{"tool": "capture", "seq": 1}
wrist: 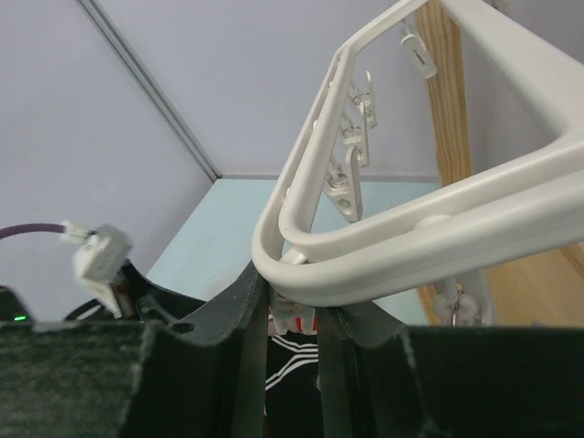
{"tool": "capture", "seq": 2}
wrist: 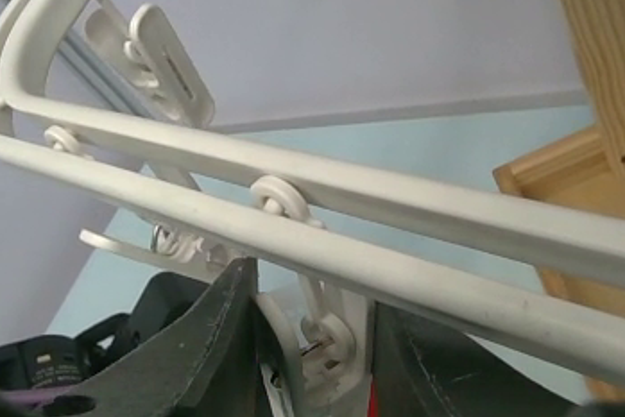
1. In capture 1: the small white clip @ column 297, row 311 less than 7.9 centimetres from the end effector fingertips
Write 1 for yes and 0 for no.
1
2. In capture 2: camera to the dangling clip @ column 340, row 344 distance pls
Its depth is about 14.2 centimetres.
